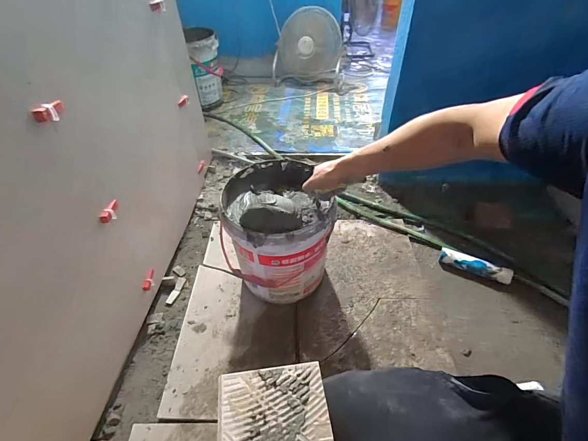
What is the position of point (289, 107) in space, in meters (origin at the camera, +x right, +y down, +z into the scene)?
(-0.031, -0.679, 1.869)

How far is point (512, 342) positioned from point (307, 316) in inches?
22.40

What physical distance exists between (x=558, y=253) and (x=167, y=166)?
150.7cm

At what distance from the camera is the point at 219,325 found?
3.062ft

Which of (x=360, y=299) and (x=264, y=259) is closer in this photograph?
(x=264, y=259)

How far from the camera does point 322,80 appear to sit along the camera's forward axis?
7.041ft

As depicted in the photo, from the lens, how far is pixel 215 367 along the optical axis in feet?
2.78

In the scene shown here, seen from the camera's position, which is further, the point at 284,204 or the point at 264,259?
the point at 264,259

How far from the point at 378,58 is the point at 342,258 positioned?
2100 mm

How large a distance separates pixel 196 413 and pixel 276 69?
2043 millimetres

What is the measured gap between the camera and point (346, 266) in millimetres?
1086

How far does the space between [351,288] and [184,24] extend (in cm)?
207.6

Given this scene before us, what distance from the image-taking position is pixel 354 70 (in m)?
2.33

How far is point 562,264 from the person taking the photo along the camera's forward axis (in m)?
1.04

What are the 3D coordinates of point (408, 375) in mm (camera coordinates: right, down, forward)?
(181, 247, 497)

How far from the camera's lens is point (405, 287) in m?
1.03

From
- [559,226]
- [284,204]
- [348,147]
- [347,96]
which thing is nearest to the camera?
[284,204]

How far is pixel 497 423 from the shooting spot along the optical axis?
0.42 m

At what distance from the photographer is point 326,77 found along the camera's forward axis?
2.15 metres

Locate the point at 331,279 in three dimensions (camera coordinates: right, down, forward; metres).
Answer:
(0.126, 0.199, 1.043)

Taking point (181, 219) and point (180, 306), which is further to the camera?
point (181, 219)

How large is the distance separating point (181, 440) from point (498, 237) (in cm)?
118.6

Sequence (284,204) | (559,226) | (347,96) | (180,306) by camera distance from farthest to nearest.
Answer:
(347,96)
(559,226)
(180,306)
(284,204)
